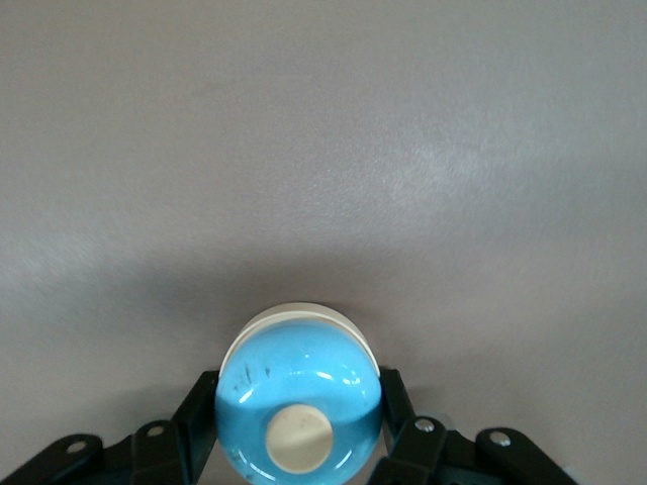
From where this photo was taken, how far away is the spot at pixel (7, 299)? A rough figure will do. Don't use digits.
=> Sixteen centimetres
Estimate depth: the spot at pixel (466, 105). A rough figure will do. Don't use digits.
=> Fifteen centimetres
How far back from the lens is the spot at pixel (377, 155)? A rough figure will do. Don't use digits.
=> Fifteen centimetres
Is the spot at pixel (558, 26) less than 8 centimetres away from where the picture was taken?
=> No
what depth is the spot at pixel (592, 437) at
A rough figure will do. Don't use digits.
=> Sixteen centimetres
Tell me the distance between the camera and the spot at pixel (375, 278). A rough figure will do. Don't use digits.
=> Sixteen centimetres
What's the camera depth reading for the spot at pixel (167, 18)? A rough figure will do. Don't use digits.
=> Fifteen centimetres
